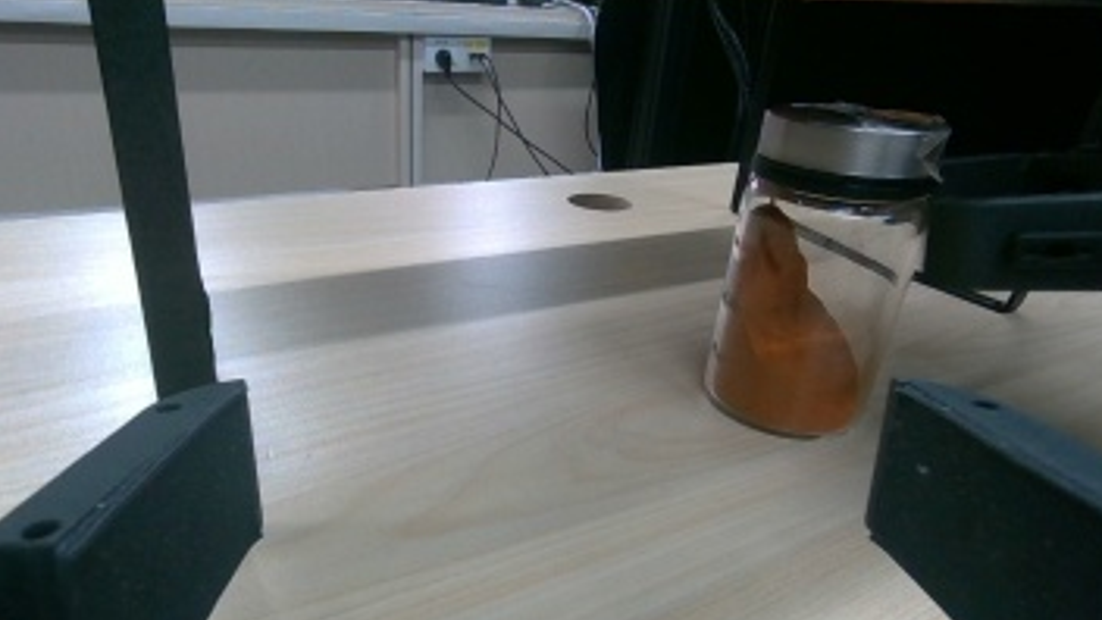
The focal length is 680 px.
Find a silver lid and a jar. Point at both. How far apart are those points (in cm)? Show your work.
Silver lid: pixel (837, 139), depth ≈ 20.0 cm
Jar: pixel (831, 227), depth ≈ 21.1 cm
Difference across the image ≈ 2.4 cm
Depth difference = 21.1 − 20.0 = 1.1 cm
Total distance = √(difference across the image² + depth difference²) = √(2.4² + 1.1²) = 2.6 cm
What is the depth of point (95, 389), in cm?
24.8
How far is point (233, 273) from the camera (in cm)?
34.6
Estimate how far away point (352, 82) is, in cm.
139.7
